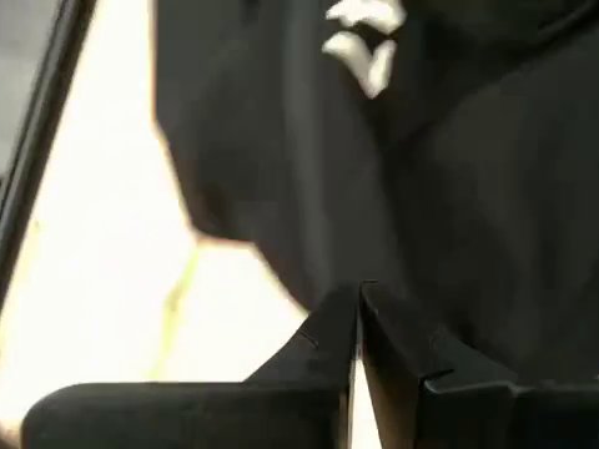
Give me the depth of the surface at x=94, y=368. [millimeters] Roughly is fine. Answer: 364 millimetres
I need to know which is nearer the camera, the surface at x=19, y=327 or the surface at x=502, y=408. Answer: The surface at x=502, y=408
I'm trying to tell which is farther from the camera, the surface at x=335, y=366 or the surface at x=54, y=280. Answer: The surface at x=54, y=280
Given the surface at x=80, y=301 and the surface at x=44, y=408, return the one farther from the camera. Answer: The surface at x=80, y=301
